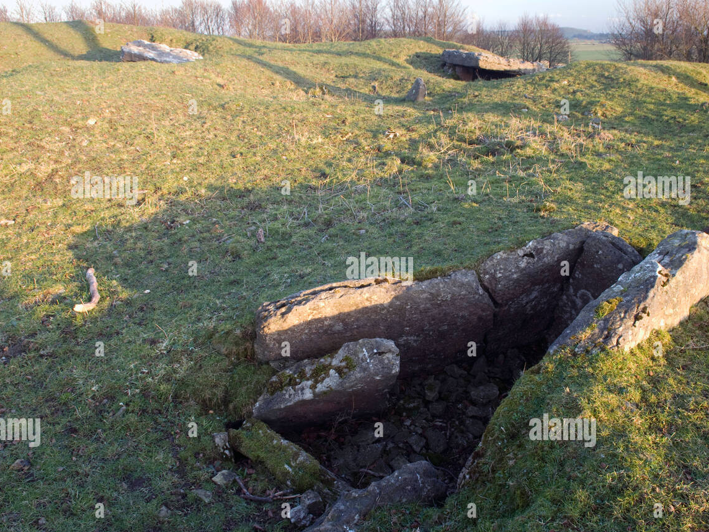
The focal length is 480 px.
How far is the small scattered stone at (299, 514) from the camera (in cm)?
494.5
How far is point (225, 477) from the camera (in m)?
5.42
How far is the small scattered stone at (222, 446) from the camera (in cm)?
579.7
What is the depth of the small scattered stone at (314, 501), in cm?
503.9
